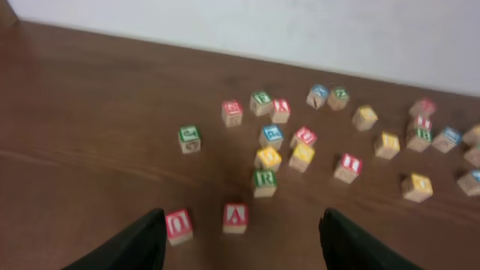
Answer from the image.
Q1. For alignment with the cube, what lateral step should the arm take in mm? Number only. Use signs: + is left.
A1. 9

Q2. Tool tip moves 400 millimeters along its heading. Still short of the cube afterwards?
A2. nope

